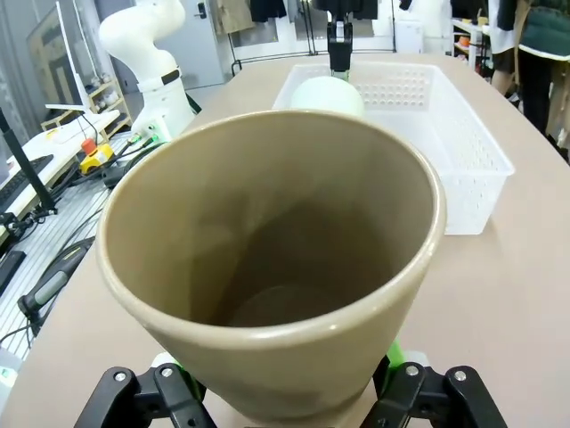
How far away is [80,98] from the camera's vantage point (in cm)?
75.6

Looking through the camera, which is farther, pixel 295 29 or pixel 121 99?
pixel 295 29

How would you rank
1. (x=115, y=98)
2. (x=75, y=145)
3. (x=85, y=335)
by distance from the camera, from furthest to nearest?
(x=115, y=98), (x=75, y=145), (x=85, y=335)

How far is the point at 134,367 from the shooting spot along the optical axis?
0.686 ft

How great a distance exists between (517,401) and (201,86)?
160.08 inches

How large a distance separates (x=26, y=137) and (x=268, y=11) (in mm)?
2874

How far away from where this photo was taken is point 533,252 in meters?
0.228

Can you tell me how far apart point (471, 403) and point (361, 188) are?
3.38 inches

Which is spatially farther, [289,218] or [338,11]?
[338,11]

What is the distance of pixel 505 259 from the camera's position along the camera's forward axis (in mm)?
230

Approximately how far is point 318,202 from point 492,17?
2.222 meters

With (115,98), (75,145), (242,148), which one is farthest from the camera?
(115,98)

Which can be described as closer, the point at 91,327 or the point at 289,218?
the point at 289,218

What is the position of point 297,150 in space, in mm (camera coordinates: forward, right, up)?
(125, 4, 29)

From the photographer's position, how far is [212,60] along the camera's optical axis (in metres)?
3.344

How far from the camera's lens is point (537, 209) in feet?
0.865

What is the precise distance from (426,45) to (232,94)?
361.6 centimetres

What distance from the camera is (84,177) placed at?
2.367ft

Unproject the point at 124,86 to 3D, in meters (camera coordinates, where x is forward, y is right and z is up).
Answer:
(4.151, -2.458, 2.095)

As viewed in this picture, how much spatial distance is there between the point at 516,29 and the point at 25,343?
2.211 m

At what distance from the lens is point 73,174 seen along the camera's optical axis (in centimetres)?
71.1

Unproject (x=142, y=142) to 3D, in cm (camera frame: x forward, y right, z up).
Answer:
(75.9, -37.3, 21.3)

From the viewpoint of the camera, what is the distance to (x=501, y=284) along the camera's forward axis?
0.213 metres
